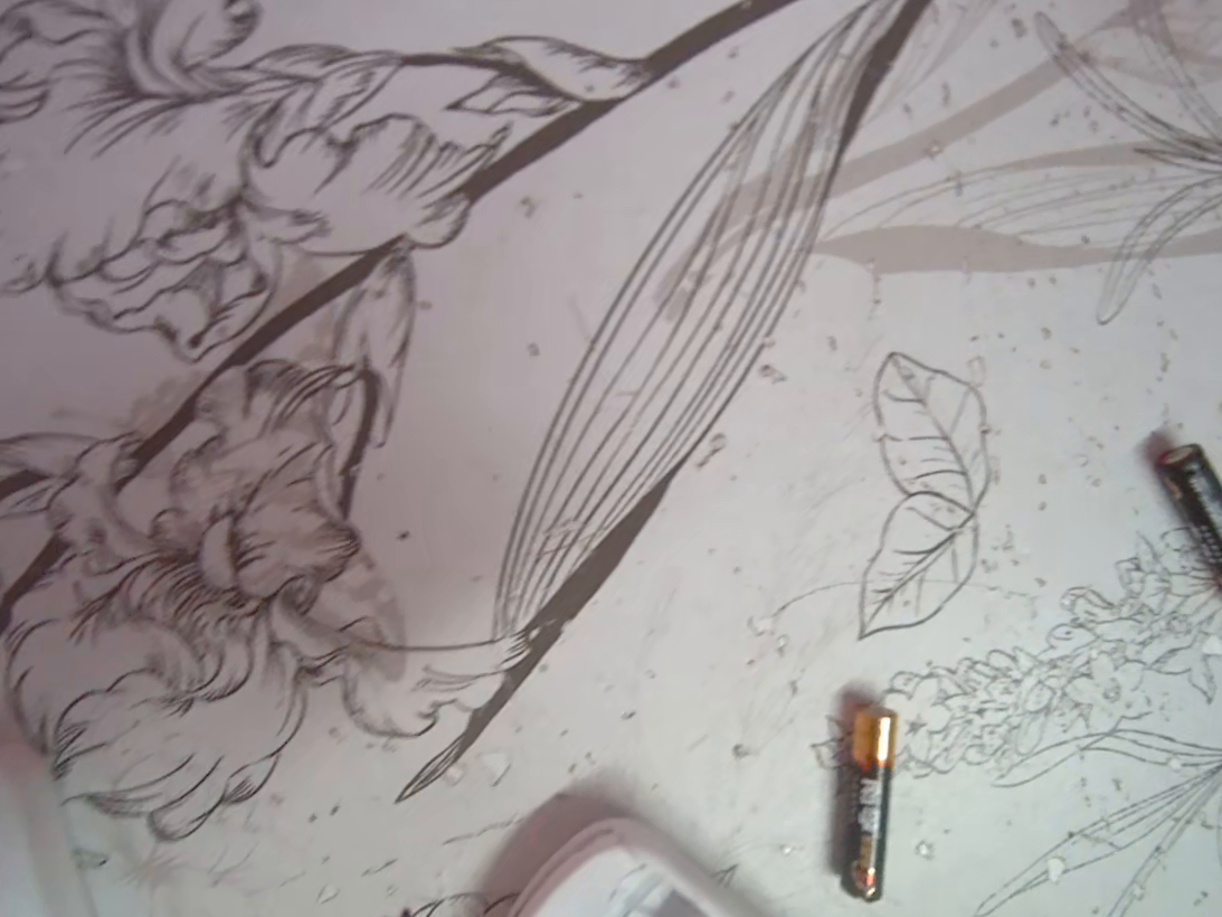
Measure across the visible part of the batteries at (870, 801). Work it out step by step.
True size ~ 4.7 cm
Endpoints: (864, 900), (876, 708)
Size in the image = sqrt((876 - 864)**2 + (900 - 708)**2) = 192 px
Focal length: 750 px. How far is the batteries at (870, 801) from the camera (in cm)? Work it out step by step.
Distance from the camera = focal length * true size / size in the image = 750 * 4.7 / 192 = 18.4 cm
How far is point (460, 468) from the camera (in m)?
0.177
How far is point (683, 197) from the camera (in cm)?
17.9
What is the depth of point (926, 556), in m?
0.190
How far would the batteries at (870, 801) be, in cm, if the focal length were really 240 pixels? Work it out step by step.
Distance from the camera = focal length * true size / size in the image = 240 * 4.7 / 192 = 5.9 cm
